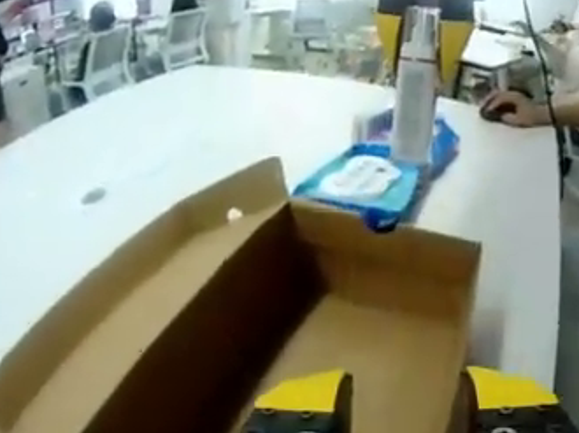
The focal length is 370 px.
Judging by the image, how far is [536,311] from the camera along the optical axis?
0.911 feet

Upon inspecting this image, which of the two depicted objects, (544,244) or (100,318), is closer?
(100,318)

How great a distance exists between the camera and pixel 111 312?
31.1 centimetres

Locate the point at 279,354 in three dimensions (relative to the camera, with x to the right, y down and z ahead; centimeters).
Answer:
(-1.2, 10.7, 27.7)

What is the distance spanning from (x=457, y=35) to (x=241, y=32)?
4121 mm

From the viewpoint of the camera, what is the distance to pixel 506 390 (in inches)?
3.05

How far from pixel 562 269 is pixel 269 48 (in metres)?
5.011

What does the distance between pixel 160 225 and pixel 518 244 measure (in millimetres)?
391

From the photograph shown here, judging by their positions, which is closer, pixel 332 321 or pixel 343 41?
pixel 332 321

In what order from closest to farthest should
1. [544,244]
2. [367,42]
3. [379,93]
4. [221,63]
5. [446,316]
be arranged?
1. [446,316]
2. [544,244]
3. [379,93]
4. [367,42]
5. [221,63]

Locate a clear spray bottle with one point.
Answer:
(416,121)

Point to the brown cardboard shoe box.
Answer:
[362, 318]

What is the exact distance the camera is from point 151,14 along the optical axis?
335.3 centimetres

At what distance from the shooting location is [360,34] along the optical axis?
2.433 meters

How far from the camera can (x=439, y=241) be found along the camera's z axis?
244 millimetres

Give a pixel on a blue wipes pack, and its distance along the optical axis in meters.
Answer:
(369, 177), 0.423 meters

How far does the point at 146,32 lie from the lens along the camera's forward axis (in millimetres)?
3353

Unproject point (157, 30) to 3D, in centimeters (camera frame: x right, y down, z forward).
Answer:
(-147.9, -179.3, 327.6)

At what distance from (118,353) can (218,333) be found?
0.359ft

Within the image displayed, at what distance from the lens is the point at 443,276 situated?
257mm
